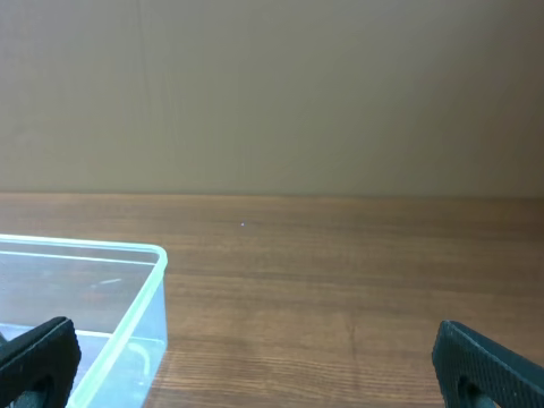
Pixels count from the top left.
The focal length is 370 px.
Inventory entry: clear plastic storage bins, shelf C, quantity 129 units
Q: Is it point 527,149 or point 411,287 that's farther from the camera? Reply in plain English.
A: Point 527,149 is further away.
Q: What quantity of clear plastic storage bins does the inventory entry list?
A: The entry lists 129 units.
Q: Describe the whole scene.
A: A clear plastic container sits at the left on a brown wood-grain surface, with a plain wall behind it. Two dark gripper fingers reach in from the lower left and lower right edges. The rest of the surface is mostly bare.
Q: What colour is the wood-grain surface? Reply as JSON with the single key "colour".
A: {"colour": "brown"}
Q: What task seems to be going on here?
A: The gripper is open near a clear container, but the photo doesn't show clearly what task it is doing.
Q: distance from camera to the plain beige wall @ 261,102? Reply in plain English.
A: 576 millimeters, roughly.
